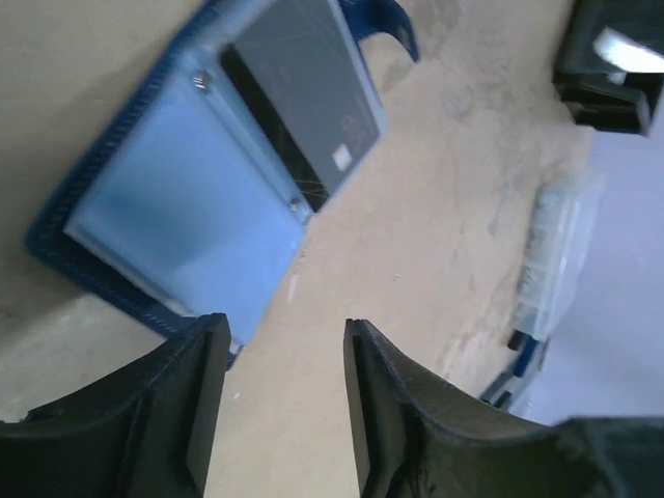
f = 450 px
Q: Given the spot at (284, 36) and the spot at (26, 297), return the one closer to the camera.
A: the spot at (26, 297)
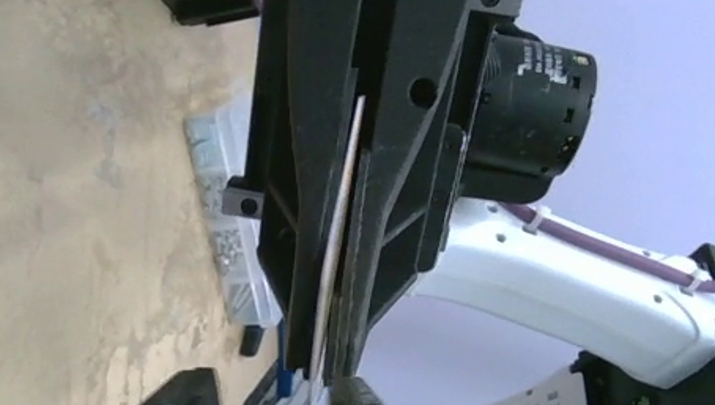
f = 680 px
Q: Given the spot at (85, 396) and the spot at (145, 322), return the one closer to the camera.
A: the spot at (85, 396)
